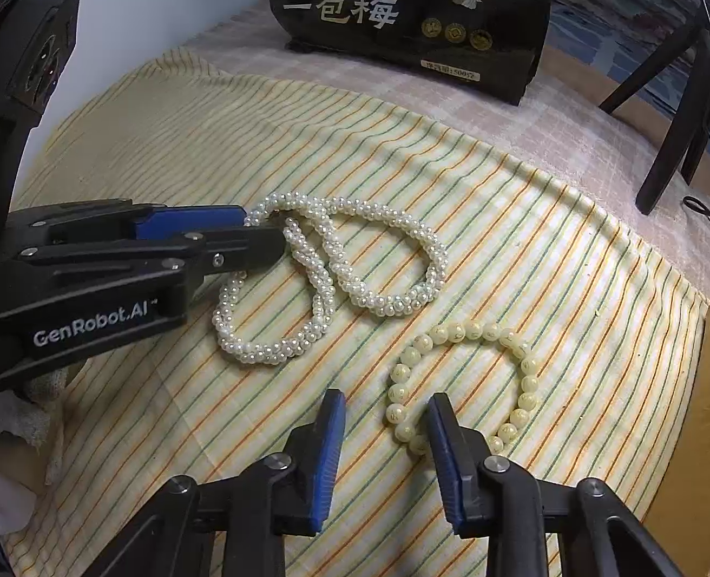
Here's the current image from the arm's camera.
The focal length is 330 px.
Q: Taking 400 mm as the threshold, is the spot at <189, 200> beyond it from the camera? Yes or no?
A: No.
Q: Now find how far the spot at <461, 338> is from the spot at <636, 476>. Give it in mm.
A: 110 mm
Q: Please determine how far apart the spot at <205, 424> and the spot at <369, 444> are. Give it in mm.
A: It comes to 68 mm.
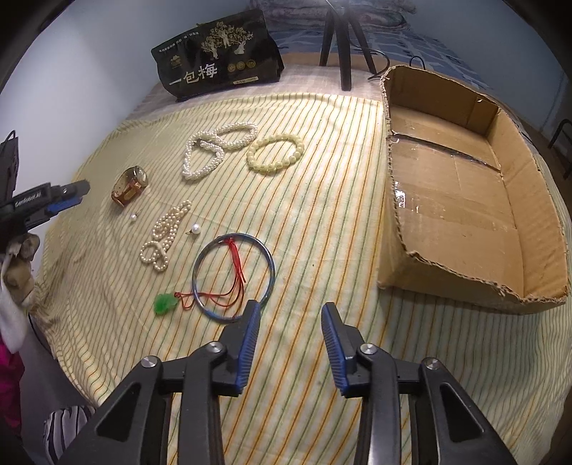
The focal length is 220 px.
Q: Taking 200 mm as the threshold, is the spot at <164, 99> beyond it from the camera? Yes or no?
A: Yes.
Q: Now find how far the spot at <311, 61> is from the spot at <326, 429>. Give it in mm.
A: 567 mm
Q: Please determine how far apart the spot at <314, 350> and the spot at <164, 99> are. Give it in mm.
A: It comes to 583 mm.
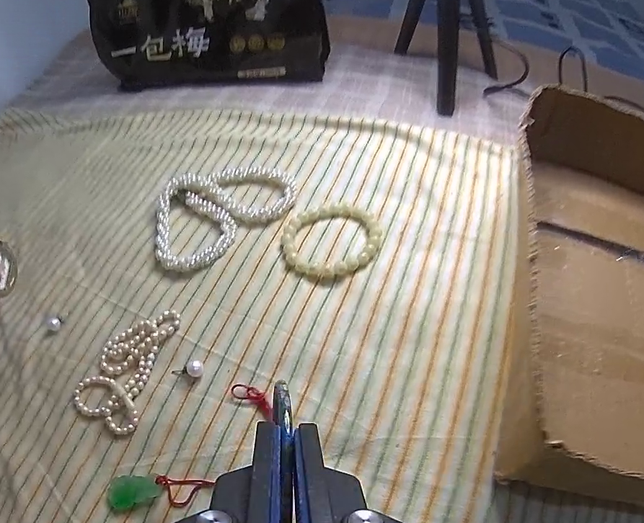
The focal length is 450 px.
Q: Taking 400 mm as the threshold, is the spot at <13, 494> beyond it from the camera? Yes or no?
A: No.
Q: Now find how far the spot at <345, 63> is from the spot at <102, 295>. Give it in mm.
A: 337 mm
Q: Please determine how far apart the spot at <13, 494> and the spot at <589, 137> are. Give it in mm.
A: It comes to 450 mm.
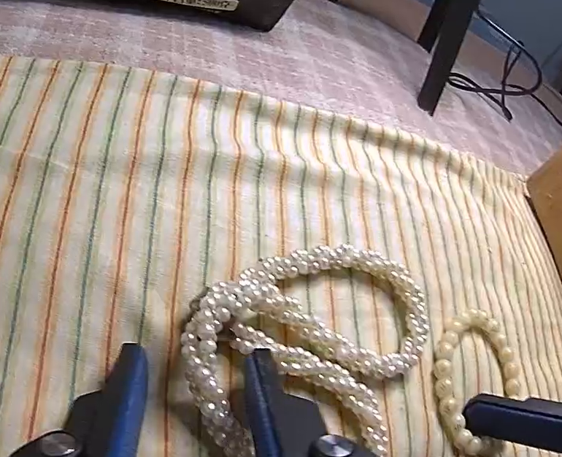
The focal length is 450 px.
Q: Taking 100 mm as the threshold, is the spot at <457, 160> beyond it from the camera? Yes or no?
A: Yes.
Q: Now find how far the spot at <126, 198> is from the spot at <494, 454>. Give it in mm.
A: 173 mm
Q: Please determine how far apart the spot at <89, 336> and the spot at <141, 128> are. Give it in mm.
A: It comes to 81 mm.
